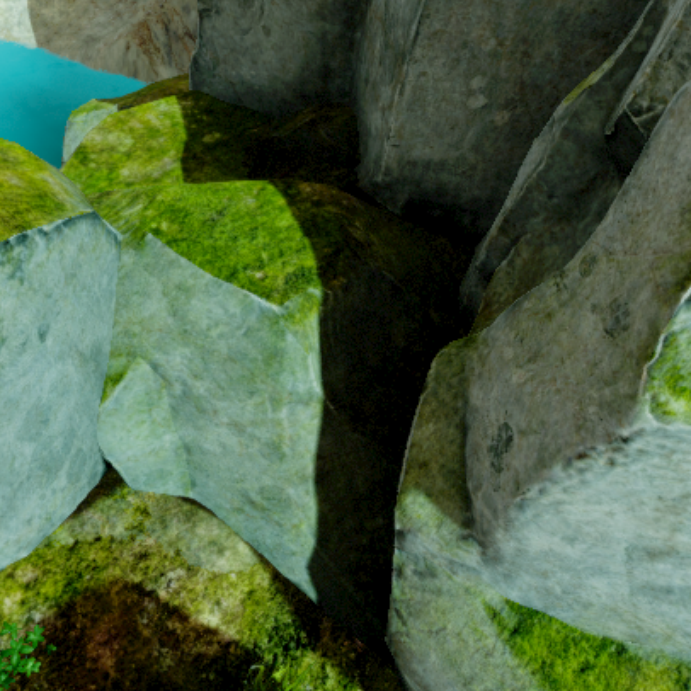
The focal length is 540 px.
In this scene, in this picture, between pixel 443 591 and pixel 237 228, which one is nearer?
pixel 443 591

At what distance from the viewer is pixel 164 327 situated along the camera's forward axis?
4.10 meters

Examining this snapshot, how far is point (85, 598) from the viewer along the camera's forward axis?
3.68 metres

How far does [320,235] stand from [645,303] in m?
2.69

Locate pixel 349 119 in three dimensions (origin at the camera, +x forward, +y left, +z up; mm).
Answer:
(6457, -49, 2809)

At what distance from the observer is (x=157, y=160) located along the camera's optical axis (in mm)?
6784

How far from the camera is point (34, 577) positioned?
3.62m

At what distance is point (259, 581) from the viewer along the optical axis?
4.43m

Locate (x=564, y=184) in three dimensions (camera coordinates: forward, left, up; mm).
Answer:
(3891, -1593, 1191)

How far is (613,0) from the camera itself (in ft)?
13.8

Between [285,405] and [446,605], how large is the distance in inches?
64.6

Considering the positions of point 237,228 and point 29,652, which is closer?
point 29,652

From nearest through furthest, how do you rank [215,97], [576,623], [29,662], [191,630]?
[576,623]
[29,662]
[191,630]
[215,97]

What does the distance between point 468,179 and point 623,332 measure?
3.71 meters

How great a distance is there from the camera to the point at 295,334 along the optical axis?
392cm

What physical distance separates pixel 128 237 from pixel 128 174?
3.01 m

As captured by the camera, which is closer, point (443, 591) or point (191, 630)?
point (443, 591)

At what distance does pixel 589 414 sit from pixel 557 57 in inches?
147

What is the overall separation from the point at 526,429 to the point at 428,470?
0.85 metres

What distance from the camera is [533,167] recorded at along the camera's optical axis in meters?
4.08

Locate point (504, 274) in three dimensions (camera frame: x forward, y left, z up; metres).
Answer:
(4.36, -1.27, 0.59)

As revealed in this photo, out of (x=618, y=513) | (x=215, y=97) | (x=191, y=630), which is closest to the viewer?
(x=618, y=513)

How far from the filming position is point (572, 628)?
3.09 metres
